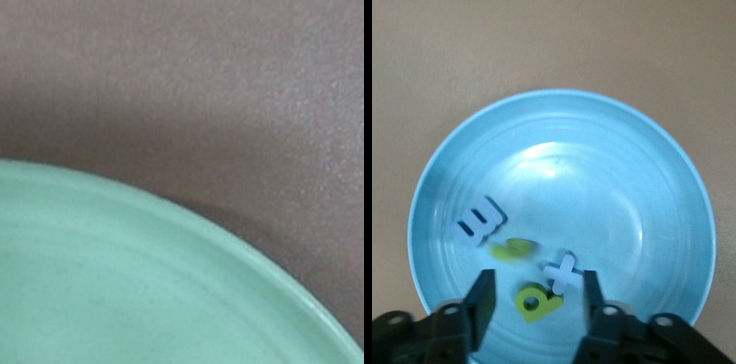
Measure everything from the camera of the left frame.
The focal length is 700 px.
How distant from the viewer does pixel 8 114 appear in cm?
15.9

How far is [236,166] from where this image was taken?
0.158 m

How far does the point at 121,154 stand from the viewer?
158 mm

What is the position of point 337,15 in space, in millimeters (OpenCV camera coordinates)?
(33, -35, 156)

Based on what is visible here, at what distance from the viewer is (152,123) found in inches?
6.22

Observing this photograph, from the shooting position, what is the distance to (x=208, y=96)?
158 mm

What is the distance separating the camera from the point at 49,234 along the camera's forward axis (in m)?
0.151

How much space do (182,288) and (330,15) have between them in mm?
67

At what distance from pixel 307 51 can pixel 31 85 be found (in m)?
0.061

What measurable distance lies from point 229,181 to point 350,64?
0.119 feet

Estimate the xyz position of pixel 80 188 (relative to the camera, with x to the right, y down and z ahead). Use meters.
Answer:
(-0.019, 0.001, 0.134)

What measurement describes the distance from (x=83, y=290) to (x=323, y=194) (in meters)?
0.058

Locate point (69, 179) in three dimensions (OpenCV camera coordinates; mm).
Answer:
(-21, 0, 133)

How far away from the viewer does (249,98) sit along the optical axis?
0.516 ft

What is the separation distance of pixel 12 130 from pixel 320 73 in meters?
0.069

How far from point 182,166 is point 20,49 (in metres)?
0.044

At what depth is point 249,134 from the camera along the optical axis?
0.517 feet

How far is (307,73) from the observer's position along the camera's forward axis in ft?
0.514
